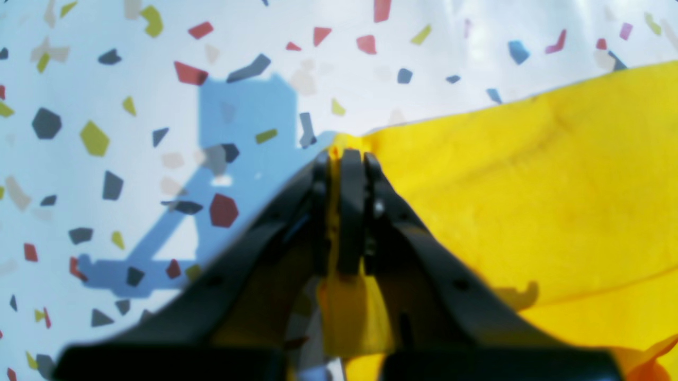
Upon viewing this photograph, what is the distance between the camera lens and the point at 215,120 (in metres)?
0.121

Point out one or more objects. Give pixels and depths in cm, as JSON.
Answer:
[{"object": "yellow cloth", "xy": [529, 186], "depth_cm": 11.4}]

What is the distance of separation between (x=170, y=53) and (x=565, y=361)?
0.155 metres

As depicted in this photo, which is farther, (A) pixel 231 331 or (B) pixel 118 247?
(B) pixel 118 247

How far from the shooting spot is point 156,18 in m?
0.120

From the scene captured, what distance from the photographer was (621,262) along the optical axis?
115 mm

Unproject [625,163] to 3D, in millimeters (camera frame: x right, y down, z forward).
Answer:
(111, -12, 112)

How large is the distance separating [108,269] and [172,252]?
3.0 cm

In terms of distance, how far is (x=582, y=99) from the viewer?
0.117 meters

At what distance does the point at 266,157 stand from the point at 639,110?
0.156m

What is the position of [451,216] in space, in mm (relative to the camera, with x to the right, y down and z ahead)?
(43, 9, 115)

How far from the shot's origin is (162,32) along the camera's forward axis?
0.120 metres

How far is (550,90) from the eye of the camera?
4.65 inches

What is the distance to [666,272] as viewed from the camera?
0.115m

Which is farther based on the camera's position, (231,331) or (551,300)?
(551,300)

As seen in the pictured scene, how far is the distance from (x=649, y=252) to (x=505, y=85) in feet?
0.293

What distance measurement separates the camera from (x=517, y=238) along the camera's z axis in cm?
11.6
